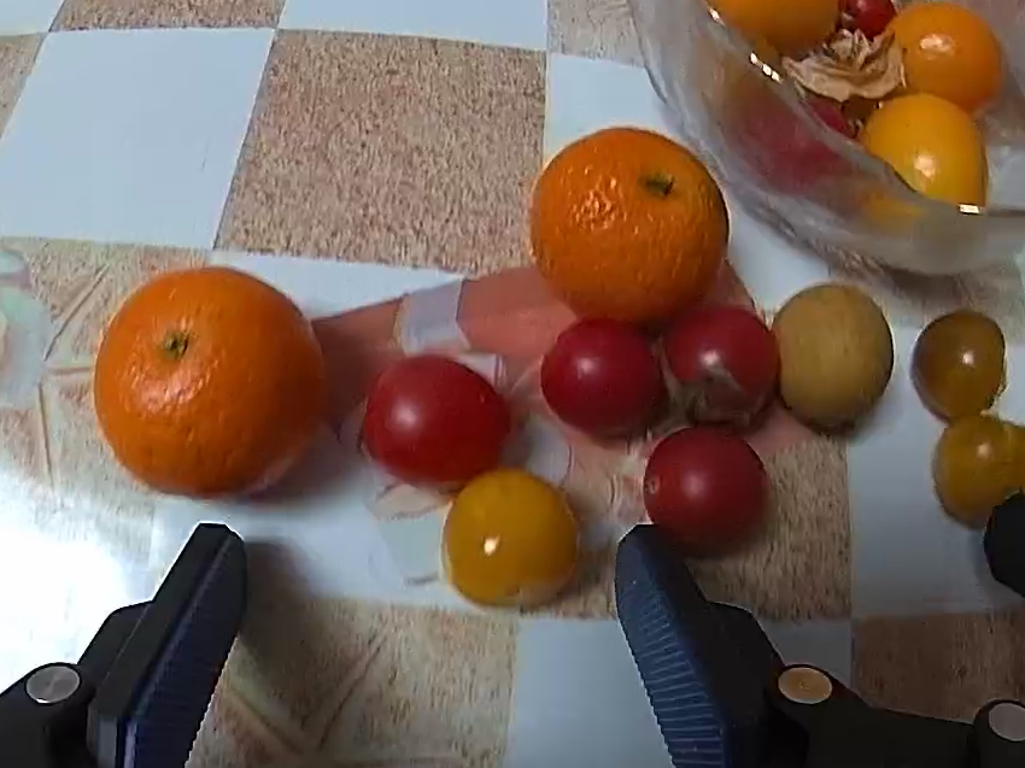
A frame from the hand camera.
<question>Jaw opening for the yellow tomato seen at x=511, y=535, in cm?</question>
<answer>2 cm.</answer>
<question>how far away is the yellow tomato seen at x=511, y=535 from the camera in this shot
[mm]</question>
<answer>109 mm.</answer>
